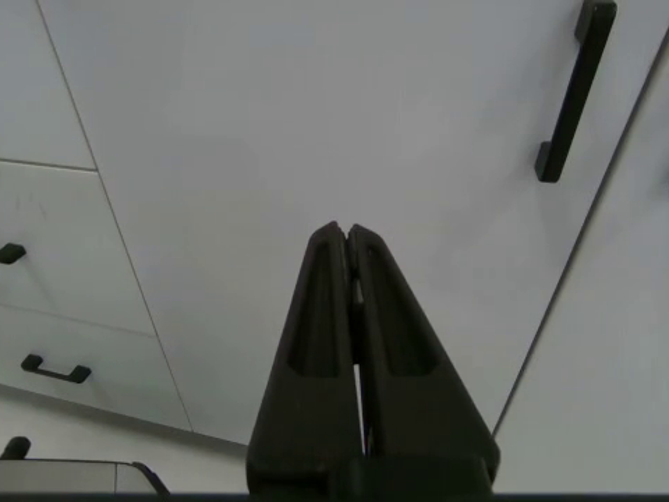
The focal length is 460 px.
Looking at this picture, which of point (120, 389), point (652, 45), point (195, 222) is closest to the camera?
point (652, 45)

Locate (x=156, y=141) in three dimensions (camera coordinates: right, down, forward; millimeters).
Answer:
(-136, -84, 348)

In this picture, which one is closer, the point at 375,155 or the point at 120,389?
the point at 375,155

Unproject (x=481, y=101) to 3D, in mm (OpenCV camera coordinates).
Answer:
(89, -90, 279)

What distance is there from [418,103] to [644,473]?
454mm

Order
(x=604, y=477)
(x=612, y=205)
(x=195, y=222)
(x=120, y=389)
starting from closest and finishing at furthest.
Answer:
(x=612, y=205)
(x=195, y=222)
(x=604, y=477)
(x=120, y=389)

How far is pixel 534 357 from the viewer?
0.405 meters

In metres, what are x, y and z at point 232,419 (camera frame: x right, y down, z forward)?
(-0.131, 0.218, 0.588)

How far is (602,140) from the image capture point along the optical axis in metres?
0.281

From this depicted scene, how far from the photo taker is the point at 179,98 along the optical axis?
32.1cm

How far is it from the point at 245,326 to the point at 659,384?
1.218 feet

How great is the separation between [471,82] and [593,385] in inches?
11.69

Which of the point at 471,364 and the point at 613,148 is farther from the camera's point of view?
the point at 471,364

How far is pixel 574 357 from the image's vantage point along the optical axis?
39.5cm

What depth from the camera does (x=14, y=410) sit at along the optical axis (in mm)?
750

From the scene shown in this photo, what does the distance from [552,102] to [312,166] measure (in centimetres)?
15.7

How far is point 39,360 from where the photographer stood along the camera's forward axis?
60.9cm

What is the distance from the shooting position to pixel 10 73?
13.45 inches

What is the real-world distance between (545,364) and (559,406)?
2.46 inches

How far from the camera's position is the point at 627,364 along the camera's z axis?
0.388 m

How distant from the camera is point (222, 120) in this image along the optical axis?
0.325 meters

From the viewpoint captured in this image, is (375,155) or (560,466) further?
(560,466)

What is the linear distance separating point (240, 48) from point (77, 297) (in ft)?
1.181
